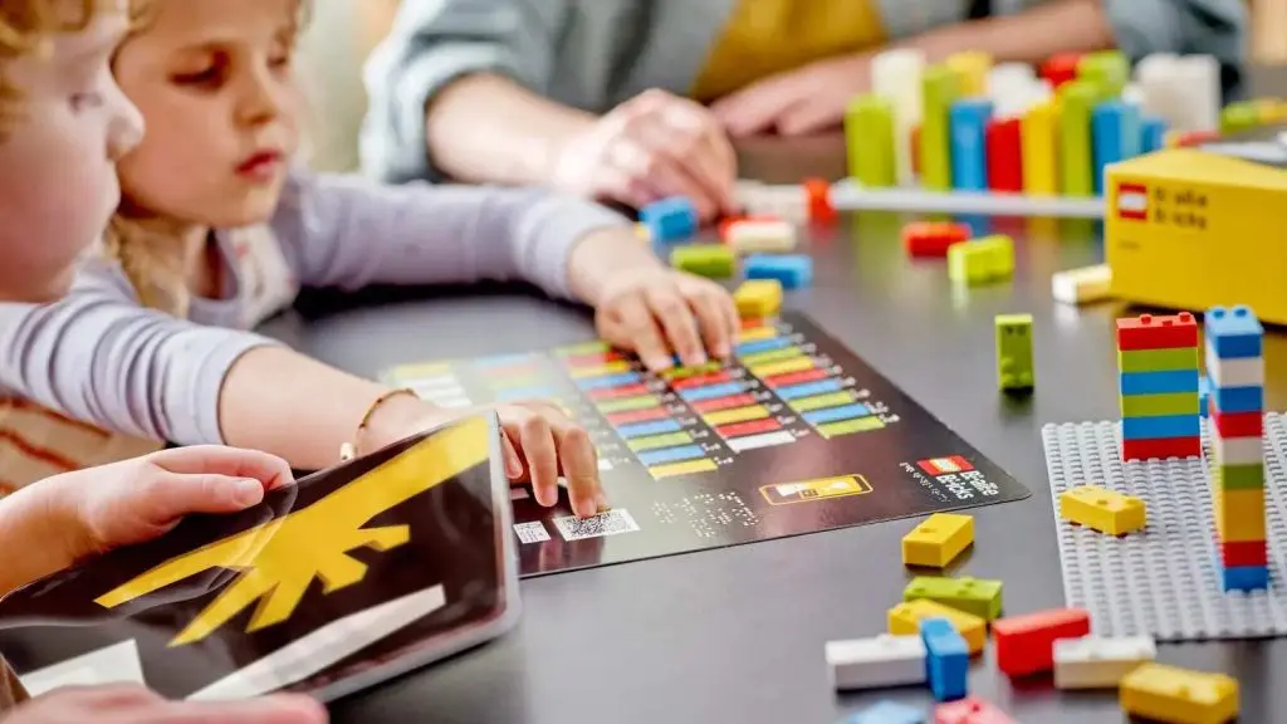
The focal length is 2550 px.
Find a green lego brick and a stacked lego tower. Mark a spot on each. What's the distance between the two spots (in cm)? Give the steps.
Green lego brick: pixel (959, 593), depth ≈ 86.0 cm
Stacked lego tower: pixel (1237, 444), depth ≈ 84.2 cm
Offset in the image plane ≈ 10.3 cm
Depth offset = 86.0 - 84.2 = 1.8 cm
Distance = sqrt(offset in the image plane^2 + depth offset^2) = sqrt(10.3^2 + 1.8^2) = 10.5 cm
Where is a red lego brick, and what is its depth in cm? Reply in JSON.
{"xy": [1035, 637], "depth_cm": 81.9}
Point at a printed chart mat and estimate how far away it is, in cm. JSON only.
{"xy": [727, 445], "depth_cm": 104.4}
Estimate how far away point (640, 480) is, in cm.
100.6
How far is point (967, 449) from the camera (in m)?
1.017
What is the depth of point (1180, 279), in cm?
118.6
